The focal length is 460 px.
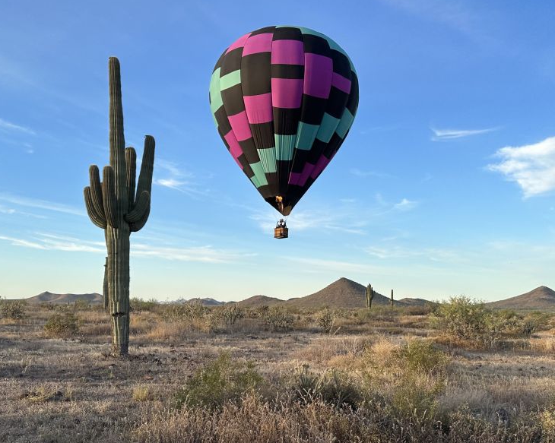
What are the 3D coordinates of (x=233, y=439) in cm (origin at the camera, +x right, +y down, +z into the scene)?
(-47, 233, 500)

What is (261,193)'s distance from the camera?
14.1 m

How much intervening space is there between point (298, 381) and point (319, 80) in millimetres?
8926

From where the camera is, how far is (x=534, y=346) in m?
16.9

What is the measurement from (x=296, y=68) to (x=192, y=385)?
9214 mm

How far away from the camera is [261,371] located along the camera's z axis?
10.4m

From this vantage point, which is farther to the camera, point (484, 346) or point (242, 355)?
point (484, 346)

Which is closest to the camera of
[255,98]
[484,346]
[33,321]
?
[255,98]

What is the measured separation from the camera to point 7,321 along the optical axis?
23724 millimetres

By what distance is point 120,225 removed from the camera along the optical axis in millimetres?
14558

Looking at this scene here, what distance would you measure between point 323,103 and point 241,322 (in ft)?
44.6

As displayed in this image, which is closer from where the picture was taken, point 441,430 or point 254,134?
point 441,430

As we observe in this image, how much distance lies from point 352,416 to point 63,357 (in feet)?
33.8

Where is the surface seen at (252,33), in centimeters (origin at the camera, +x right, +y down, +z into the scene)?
(-76, -579, 1416)

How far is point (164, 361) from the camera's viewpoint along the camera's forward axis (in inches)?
509

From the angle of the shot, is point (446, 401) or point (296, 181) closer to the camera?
point (446, 401)

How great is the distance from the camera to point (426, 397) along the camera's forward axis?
19.5 ft

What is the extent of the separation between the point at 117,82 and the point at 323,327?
588 inches

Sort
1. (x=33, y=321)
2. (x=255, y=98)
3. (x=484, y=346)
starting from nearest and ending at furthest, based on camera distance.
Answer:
(x=255, y=98), (x=484, y=346), (x=33, y=321)

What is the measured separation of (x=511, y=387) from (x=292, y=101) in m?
8.61

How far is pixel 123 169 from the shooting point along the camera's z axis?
1484 centimetres

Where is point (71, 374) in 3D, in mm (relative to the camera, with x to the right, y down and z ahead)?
(-4798, 3567, 10939)

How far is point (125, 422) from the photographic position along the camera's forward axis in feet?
21.8
